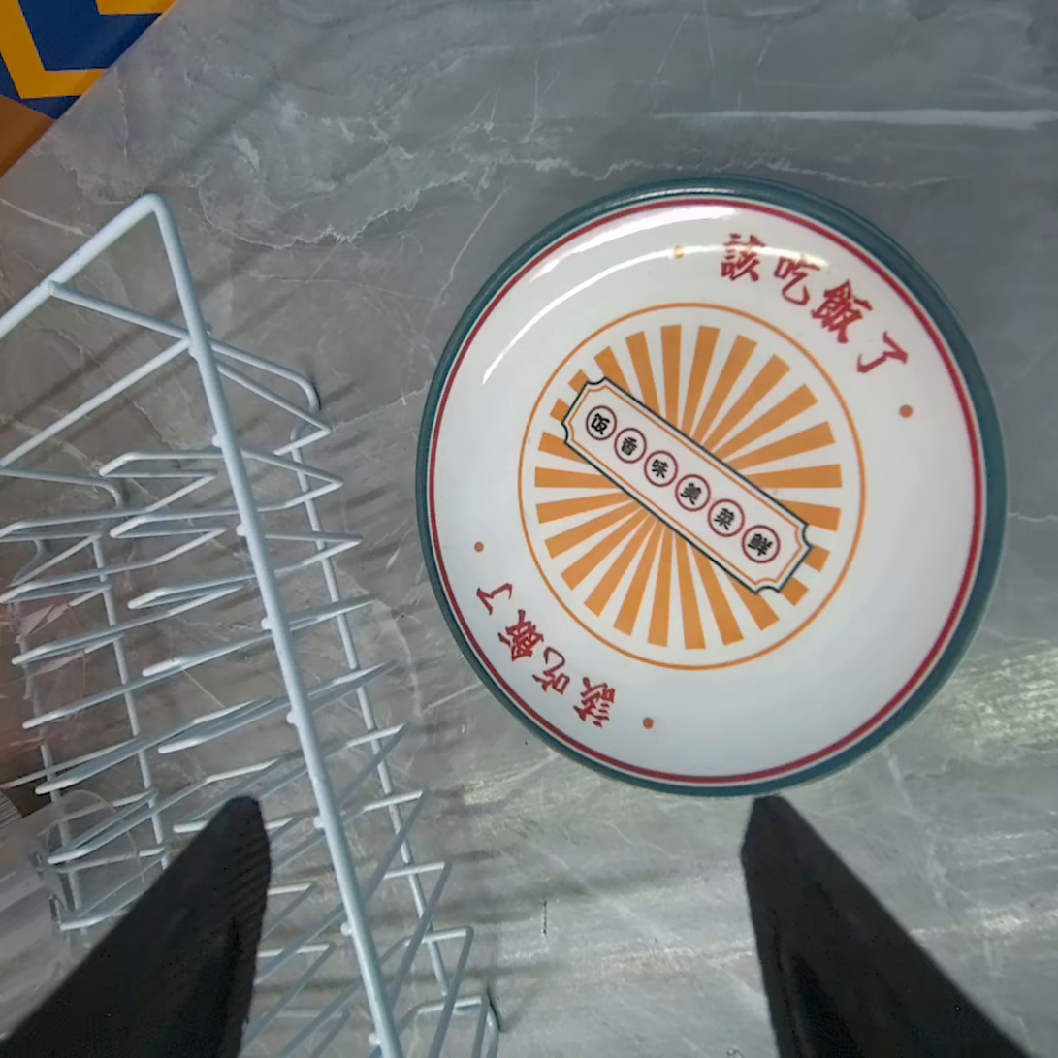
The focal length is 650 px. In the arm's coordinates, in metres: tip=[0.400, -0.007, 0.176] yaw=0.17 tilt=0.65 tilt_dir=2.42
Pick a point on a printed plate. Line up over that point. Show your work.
Printed plate: at (710, 485)
Going straight down, the gripper lands at: (684, 627)
Gap right in the image ~ 0.009 m
Gap up in the image ~ 0.044 m
Image right, in the arm's axes = (cos(yaw), sin(yaw)) = (cos(0.17), sin(0.17)) = (0.986, 0.169)
Image up, in the arm's axes = (-sin(yaw), cos(yaw)) = (-0.169, 0.986)
Move = gap right * image right + gap up * image up = 0.009 * (0.986, 0.169) + 0.044 * (-0.169, 0.986) = (0.001, 0.045) m
Goal = tip + move = (0.400, -0.007) + (0.001, 0.045) = (0.401, 0.038) m
Distance to move = sqrt(0.001**2 + 0.045**2) = 0.045 m
Already lined up (within 0.02 m)? 0.045 >= 0.02, so no
